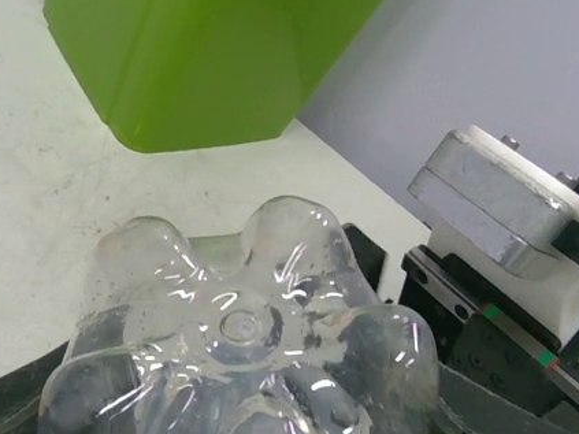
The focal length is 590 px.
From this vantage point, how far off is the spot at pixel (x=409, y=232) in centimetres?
74.9

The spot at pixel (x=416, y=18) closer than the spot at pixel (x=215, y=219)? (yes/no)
no

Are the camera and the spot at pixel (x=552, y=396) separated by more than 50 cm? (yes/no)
no

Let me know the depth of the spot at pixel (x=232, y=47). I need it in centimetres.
53.8

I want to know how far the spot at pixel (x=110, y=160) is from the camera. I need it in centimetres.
57.2

